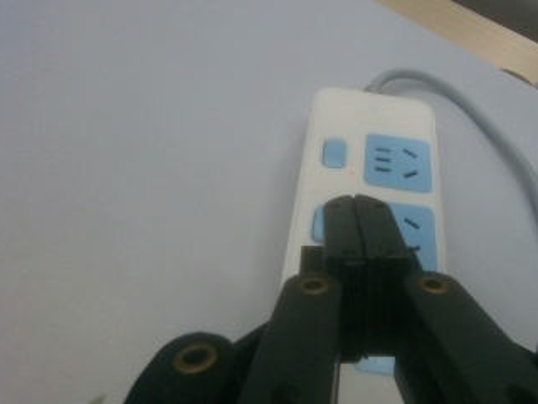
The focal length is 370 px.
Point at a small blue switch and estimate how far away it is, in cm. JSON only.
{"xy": [335, 147], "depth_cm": 19.3}
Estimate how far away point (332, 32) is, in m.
0.292
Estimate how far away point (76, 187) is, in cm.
19.8
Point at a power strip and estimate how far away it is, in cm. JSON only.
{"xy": [372, 140], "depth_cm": 19.7}
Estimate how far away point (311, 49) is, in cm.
27.8
